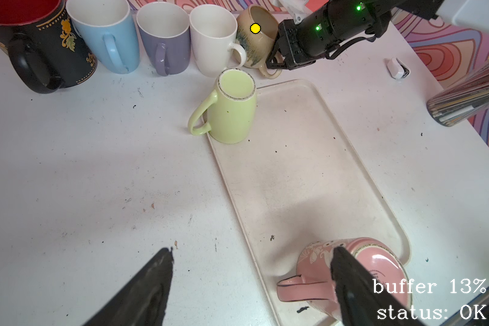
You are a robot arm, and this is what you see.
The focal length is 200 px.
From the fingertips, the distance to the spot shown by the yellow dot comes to 37.2 centimetres.
